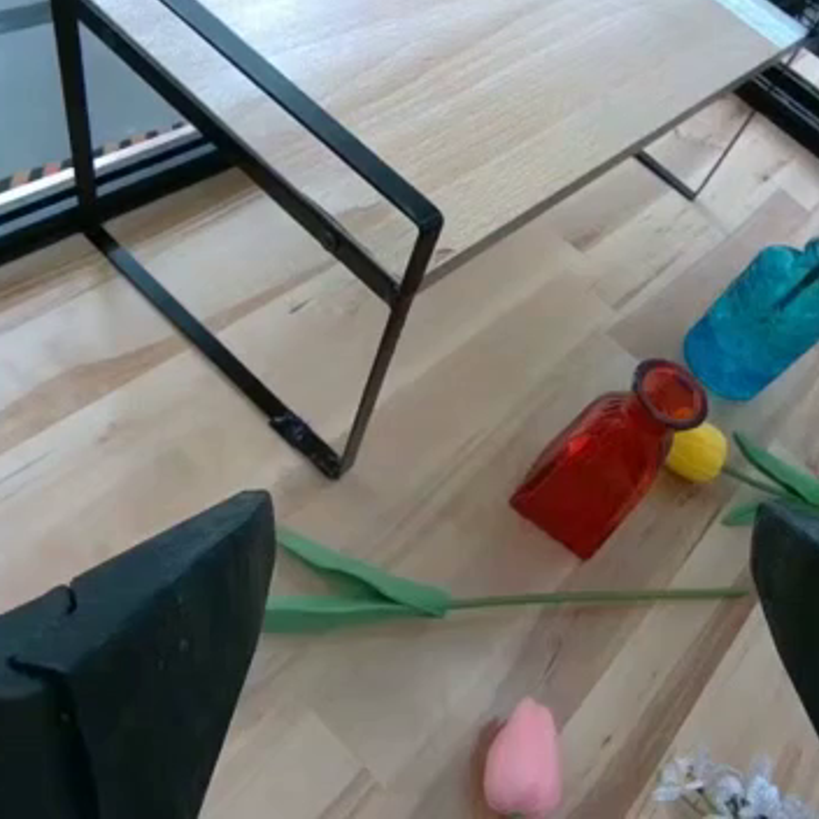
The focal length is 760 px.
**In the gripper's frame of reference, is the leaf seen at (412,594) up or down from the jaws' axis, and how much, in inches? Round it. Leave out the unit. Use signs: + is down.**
6

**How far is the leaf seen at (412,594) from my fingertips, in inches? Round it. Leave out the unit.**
10

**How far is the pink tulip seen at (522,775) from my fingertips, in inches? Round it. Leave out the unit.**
9

